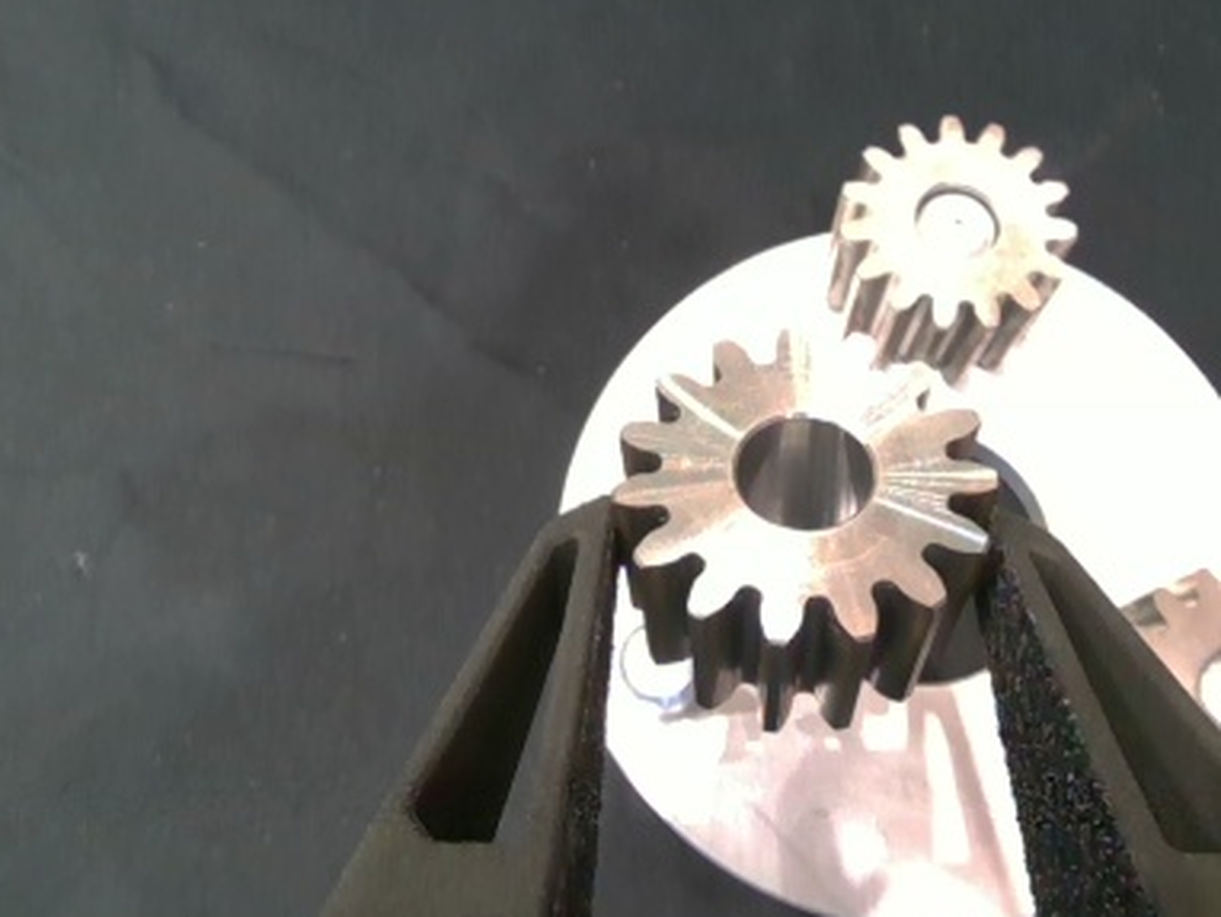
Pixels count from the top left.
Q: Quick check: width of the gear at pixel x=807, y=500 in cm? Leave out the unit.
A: 3.9
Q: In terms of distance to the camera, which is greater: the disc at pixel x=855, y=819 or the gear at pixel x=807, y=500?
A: disc
